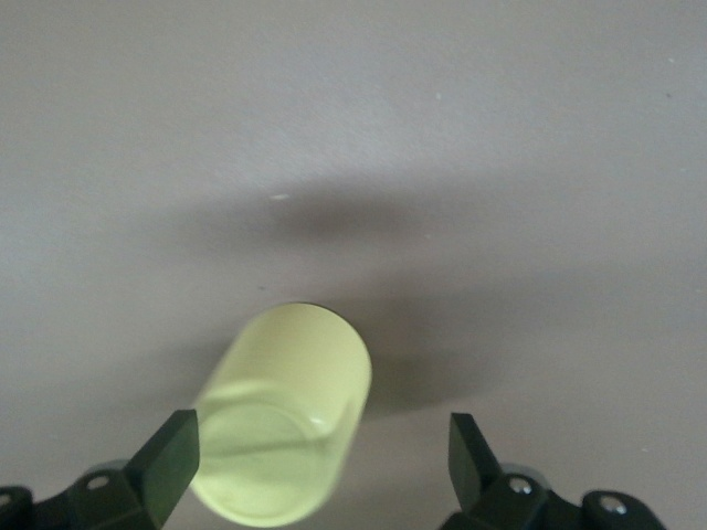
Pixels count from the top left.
- depth of the yellow cup near (284, 416)
Give it in millimetres.
- approximately 143 mm
- depth of the spot at (674, 96)
Give it in millimetres.
- approximately 213 mm
- depth of the spot at (228, 21)
Give it in millimetres.
- approximately 205 mm
- depth of the spot at (569, 168)
Give it in millimetres.
- approximately 218 mm
- depth of the spot at (302, 67)
Give it in millimetres.
- approximately 209 mm
- depth of the spot at (209, 419)
Give it in millimetres.
- approximately 145 mm
